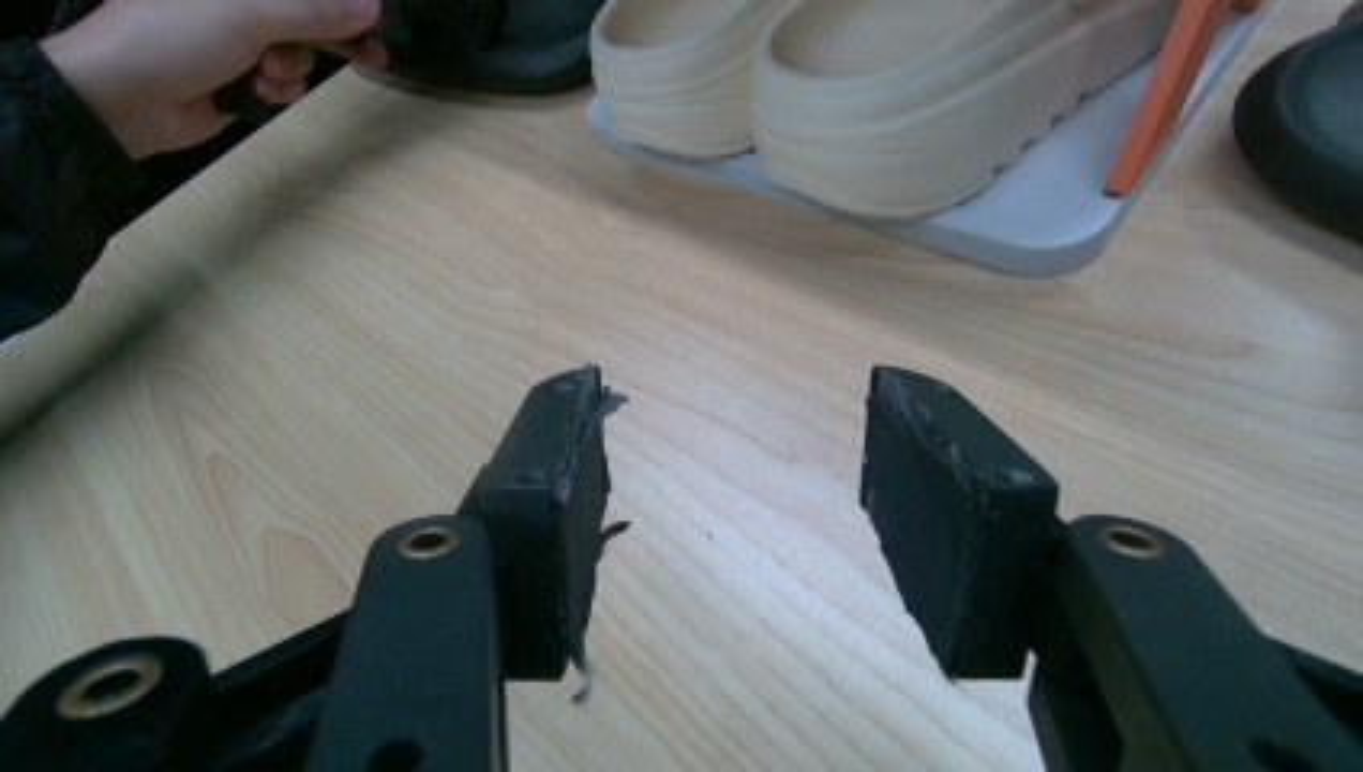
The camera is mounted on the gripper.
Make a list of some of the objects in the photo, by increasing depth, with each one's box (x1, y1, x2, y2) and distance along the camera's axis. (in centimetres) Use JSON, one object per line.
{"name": "beige shoe", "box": [752, 0, 1177, 219], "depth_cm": 21.0}
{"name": "beige shoe", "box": [591, 0, 788, 158], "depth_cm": 25.8}

